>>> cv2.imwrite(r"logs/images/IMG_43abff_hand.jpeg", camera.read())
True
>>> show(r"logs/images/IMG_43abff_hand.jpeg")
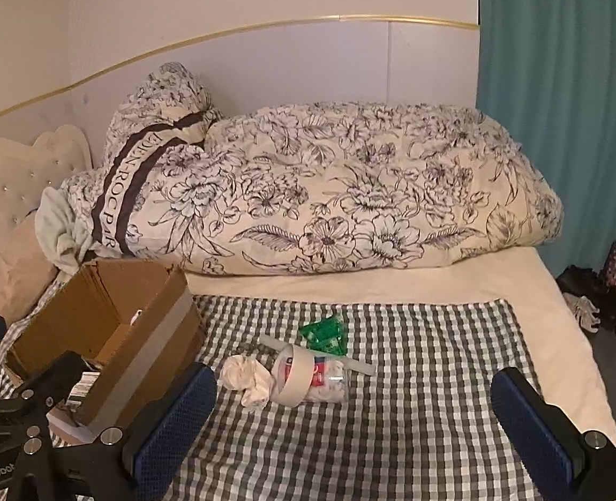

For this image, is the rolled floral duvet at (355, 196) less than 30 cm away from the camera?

no

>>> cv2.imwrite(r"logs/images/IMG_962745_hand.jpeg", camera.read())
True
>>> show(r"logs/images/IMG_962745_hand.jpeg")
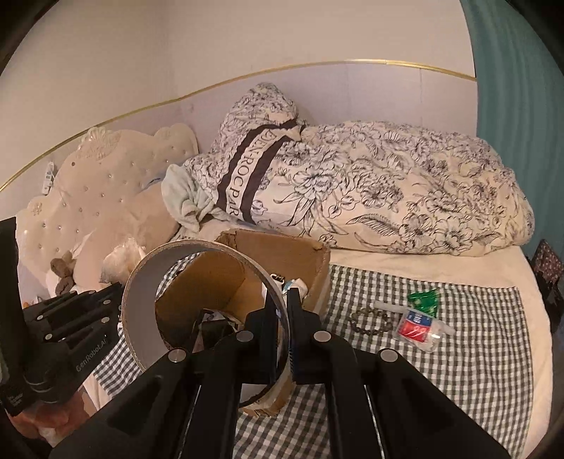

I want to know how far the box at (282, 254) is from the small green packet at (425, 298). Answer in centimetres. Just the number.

31.0

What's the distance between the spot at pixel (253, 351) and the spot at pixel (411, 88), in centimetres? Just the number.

124.3

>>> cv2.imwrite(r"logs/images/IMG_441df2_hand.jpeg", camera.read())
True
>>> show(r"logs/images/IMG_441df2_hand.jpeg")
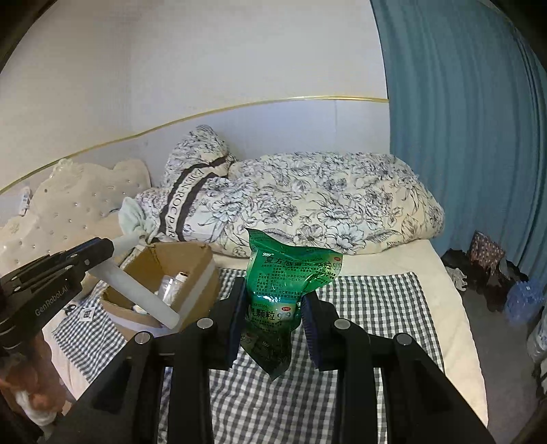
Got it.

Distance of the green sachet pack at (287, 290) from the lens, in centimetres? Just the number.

10.1

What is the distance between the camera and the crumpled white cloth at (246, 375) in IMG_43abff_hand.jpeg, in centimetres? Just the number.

40.8

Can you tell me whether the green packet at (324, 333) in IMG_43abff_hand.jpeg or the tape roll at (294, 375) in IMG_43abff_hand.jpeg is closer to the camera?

tape roll

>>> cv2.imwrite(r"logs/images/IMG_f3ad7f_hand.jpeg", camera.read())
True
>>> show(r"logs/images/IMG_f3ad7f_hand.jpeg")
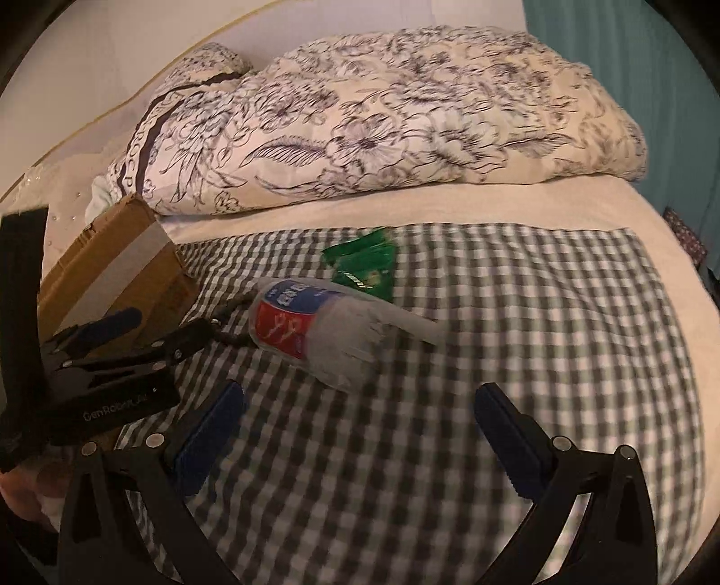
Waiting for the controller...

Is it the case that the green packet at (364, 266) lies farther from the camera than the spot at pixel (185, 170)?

no

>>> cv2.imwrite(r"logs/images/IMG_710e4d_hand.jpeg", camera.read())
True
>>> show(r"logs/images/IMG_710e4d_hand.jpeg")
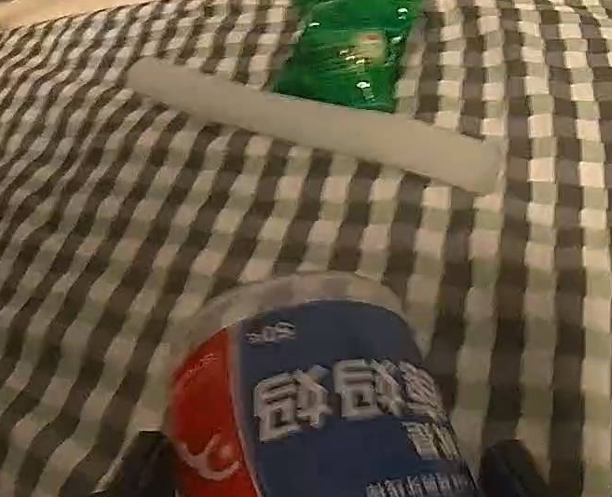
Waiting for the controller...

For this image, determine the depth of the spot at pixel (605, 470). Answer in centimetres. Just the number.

12.7

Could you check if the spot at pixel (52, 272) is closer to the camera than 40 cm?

yes

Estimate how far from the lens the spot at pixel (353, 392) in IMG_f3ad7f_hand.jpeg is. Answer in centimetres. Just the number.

18.8

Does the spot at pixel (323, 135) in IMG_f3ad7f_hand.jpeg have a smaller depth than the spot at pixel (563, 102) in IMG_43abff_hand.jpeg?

yes

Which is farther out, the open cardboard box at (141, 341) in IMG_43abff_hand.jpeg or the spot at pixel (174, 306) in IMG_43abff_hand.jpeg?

spot at pixel (174, 306) in IMG_43abff_hand.jpeg

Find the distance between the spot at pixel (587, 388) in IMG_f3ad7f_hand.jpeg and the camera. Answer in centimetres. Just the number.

13.5

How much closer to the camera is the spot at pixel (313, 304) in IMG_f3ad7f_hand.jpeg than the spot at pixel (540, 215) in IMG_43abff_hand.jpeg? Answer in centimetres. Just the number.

42.6

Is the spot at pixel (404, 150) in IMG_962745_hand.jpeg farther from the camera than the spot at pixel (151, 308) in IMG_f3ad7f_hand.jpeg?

yes

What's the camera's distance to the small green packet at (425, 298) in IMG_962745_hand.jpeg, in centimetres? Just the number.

35.8

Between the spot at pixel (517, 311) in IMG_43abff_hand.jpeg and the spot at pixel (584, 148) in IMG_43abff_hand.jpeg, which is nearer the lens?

spot at pixel (517, 311) in IMG_43abff_hand.jpeg

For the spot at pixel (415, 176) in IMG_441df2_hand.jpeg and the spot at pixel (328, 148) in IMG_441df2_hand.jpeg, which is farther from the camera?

spot at pixel (328, 148) in IMG_441df2_hand.jpeg

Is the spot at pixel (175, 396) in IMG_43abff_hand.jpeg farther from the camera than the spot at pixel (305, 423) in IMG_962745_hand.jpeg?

no

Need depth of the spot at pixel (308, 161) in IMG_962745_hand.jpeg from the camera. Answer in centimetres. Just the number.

58.2

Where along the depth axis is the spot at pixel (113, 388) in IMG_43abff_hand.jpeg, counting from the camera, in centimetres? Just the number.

29.8

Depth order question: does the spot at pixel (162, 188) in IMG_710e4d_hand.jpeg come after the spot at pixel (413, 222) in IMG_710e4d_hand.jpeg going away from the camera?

yes

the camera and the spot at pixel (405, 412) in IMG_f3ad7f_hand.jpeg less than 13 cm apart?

no

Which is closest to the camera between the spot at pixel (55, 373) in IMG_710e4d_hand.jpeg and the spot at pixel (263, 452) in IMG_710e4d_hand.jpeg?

spot at pixel (263, 452) in IMG_710e4d_hand.jpeg

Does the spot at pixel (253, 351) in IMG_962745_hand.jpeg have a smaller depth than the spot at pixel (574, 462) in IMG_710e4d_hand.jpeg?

yes

